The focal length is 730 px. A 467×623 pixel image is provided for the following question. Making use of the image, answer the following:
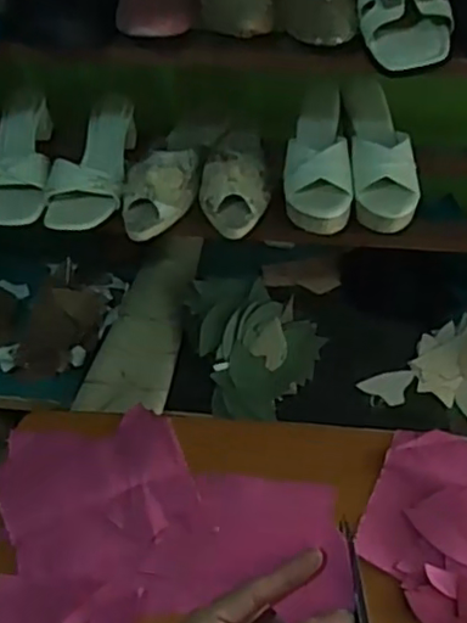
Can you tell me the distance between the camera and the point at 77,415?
0.924 metres

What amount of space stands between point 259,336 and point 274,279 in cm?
17.5

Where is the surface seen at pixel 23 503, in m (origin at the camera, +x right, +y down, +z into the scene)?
(-0.244, 0.222, 0.831)

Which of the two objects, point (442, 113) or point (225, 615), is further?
point (442, 113)

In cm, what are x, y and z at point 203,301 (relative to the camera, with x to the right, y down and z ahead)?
(-4.3, -1.4, 105.5)

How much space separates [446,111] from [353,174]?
16.42 inches

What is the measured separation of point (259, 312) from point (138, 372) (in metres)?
0.203

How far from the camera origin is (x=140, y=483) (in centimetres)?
85.1

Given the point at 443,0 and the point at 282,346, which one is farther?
the point at 282,346

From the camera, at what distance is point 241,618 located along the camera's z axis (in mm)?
405

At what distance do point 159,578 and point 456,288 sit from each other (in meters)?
0.640

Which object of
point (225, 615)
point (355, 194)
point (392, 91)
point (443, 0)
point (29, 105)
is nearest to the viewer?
point (225, 615)

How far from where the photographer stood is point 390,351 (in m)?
1.080

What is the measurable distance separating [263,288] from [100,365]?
0.269m

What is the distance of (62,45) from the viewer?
77.6 cm

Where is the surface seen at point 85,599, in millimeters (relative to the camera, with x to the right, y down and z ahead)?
(-159, 310, 761)

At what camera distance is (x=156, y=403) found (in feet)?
3.322

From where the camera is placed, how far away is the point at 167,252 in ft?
3.707

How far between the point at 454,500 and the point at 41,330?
25.33 inches

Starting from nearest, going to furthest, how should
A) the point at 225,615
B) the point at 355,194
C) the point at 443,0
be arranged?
the point at 225,615 → the point at 443,0 → the point at 355,194

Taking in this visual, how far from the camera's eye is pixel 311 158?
904 mm

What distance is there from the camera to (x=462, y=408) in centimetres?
102.9

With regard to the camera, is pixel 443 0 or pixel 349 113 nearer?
pixel 443 0
